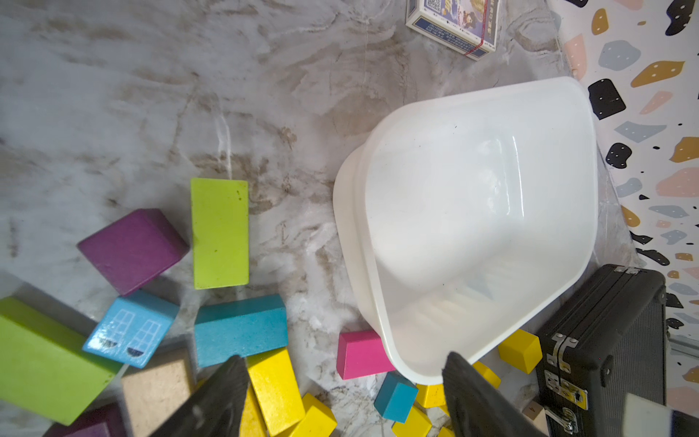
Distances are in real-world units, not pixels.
pixel (246,137) → pixel (294,174) length:
1.4 inches
depth to pixel (491,320):
7.5 inches
farther from lens, pixel (531,189) or pixel (246,137):
pixel (531,189)
pixel (531,189) / pixel (67,36) distance:
14.0 inches
sensor-to-pixel (67,36) distance:
4.7 inches
camera-to-pixel (216,47) distance:
5.7 inches
more distant: pixel (294,174) or pixel (257,323):
pixel (294,174)
